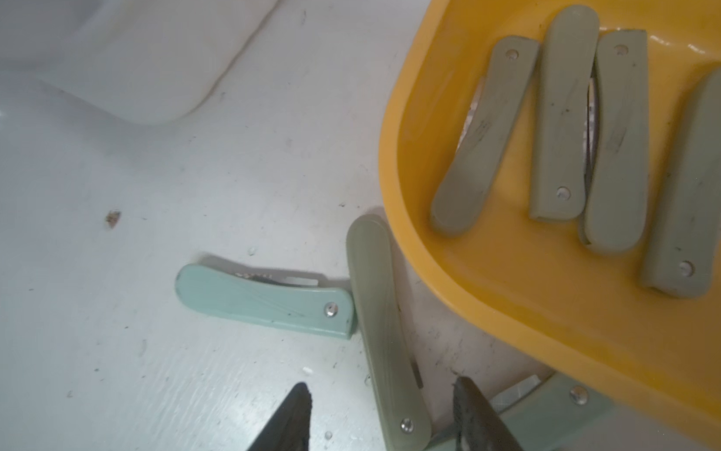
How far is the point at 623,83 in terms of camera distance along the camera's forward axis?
0.143m

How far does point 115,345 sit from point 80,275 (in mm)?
47

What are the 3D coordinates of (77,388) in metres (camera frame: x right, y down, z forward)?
(-0.156, 0.084, 0.154)

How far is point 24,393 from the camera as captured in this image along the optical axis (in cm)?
15.7

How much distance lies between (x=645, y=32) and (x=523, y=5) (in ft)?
0.187

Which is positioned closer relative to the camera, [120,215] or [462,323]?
[462,323]

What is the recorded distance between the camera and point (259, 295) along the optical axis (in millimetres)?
149

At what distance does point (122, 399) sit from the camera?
0.495 ft

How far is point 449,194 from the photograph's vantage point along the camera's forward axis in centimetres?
14.7

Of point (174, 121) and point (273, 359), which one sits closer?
point (273, 359)

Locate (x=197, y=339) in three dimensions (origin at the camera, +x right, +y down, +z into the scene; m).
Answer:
(-0.088, 0.057, 0.153)

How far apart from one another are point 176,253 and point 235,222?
3.8 cm

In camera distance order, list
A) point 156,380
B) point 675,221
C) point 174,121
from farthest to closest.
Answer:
point 174,121, point 156,380, point 675,221

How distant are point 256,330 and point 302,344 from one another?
0.085 ft

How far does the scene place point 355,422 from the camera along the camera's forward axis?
13.6cm

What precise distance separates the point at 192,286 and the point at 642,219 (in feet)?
0.709

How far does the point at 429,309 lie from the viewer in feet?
0.464

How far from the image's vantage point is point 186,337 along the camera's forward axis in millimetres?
154

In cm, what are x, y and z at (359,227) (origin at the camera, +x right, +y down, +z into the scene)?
(-0.1, 0.1, 15.3)

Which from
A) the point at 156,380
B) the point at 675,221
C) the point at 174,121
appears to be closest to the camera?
the point at 675,221

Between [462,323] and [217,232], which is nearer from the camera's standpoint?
[462,323]

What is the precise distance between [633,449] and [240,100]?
249 millimetres

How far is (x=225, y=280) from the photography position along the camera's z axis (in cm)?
15.3
